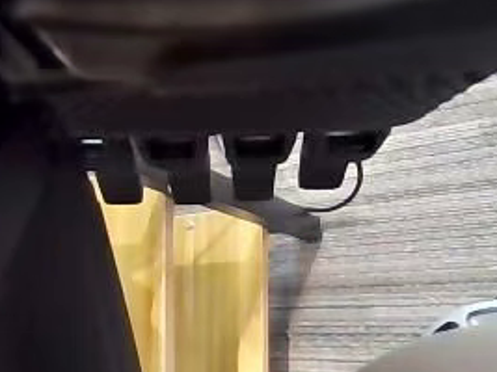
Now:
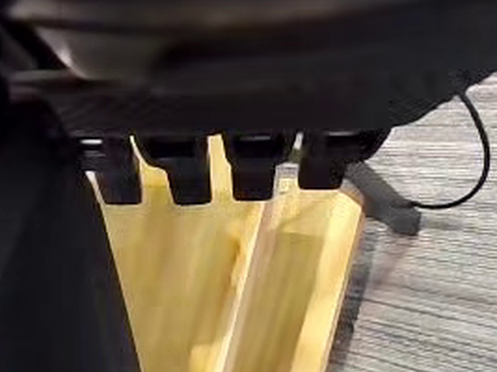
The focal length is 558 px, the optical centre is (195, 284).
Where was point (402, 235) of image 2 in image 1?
[309, 240]
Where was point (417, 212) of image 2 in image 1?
[315, 217]
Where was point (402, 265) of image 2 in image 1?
[316, 267]
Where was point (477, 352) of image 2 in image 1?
[401, 331]
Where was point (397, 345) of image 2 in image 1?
[330, 342]
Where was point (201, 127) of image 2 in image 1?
on the gripper
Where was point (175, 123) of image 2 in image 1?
on the gripper
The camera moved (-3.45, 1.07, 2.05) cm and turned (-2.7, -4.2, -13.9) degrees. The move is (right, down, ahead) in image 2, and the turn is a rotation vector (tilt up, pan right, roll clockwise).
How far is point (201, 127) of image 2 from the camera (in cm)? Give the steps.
Match in image 1: it moves with the camera, so can't triangulate
Estimated depth ≈ 6.6 cm
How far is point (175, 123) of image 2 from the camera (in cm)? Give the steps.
Match in image 1: it moves with the camera, so can't triangulate
Estimated depth ≈ 6.4 cm
